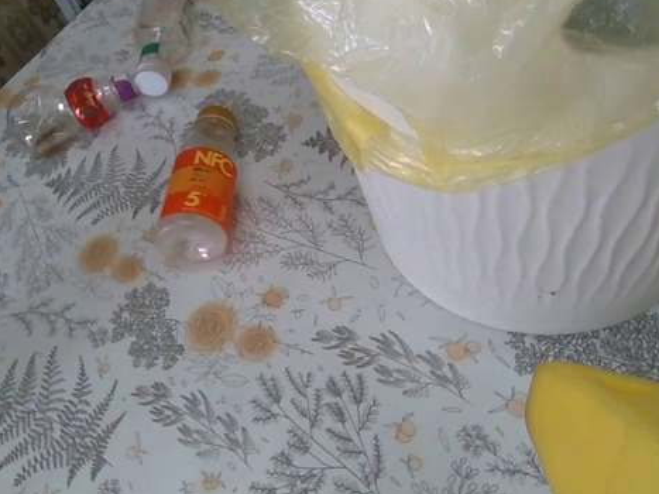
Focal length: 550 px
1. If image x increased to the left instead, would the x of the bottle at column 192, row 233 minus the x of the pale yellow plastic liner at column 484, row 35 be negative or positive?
positive
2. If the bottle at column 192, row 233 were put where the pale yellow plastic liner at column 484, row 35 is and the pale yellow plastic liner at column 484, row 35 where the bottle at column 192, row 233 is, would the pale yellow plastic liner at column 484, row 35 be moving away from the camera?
yes
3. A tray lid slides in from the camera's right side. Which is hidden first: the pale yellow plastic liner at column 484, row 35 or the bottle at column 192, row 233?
the pale yellow plastic liner
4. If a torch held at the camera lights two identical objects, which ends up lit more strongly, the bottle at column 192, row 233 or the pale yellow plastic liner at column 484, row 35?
the pale yellow plastic liner
